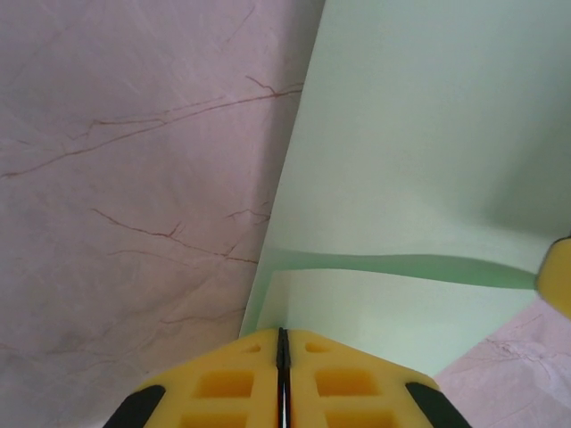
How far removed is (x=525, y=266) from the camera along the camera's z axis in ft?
0.423

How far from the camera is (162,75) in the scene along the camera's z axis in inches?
2.68

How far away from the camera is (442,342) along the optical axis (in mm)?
137

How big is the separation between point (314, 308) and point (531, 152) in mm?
100

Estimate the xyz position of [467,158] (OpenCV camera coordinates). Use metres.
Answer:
(0.059, -0.018, 0.110)

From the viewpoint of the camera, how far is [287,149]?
0.085 metres

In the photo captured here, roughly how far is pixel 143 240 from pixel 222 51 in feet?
0.142

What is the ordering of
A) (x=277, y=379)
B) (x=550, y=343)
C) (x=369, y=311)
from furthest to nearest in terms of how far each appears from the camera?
(x=550, y=343), (x=369, y=311), (x=277, y=379)

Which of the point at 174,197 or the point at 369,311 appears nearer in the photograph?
the point at 174,197

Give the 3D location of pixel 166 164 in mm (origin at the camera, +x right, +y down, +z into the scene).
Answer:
(-24, -11, 73)

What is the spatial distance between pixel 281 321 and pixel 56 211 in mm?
61

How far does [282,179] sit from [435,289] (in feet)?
0.241

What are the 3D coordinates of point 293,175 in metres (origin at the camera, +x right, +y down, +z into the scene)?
(0.003, -0.010, 0.087)

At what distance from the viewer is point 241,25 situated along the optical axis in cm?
7.2

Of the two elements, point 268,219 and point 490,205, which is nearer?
point 268,219

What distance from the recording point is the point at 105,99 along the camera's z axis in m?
0.065

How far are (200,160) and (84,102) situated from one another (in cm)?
2.4

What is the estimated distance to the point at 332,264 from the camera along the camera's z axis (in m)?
0.099

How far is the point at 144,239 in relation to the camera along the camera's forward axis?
7.6 cm

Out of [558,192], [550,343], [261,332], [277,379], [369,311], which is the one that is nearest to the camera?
[277,379]

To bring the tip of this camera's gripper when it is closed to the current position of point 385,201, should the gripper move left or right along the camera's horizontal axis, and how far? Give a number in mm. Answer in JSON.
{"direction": "right", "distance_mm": 29}

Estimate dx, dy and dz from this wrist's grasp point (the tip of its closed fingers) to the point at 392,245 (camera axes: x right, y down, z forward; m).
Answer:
(0.033, -0.026, 0.014)

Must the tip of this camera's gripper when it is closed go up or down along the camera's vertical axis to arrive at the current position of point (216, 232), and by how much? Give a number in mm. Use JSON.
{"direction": "up", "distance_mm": 31}

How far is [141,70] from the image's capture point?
66 mm

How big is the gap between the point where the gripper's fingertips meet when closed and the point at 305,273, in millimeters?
20
